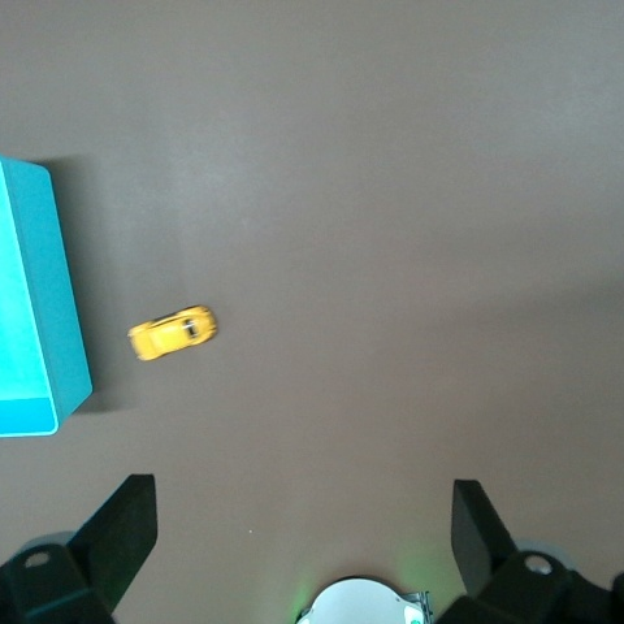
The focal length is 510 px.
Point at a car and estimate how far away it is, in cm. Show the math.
Position in the image: (193, 325)
Opposite edges: (133, 346), (214, 318)
Size in the image = √((214 − 133)² + (346 − 318)²) = 86 px
Actual size ≈ 10.9 cm
Depth = focal length × actual size ÷ size in the image = 510 × 10.9 ÷ 86 = 64.6 cm
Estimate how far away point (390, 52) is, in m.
0.574
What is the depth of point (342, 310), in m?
0.644
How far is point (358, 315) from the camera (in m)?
0.644
